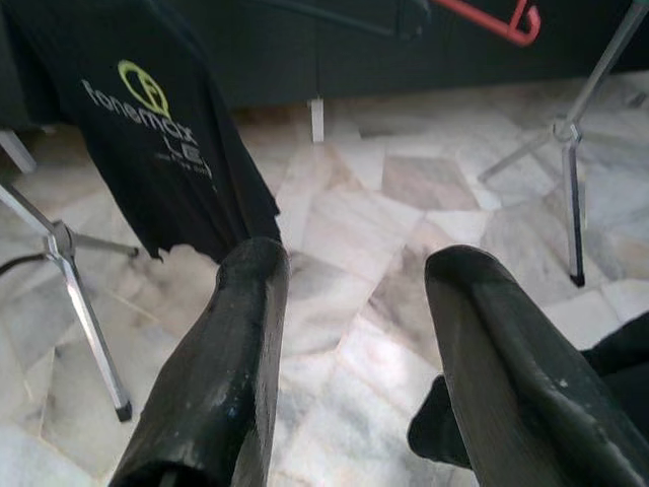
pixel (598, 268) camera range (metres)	1.031
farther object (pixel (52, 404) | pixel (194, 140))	pixel (52, 404)
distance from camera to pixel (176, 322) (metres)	0.961
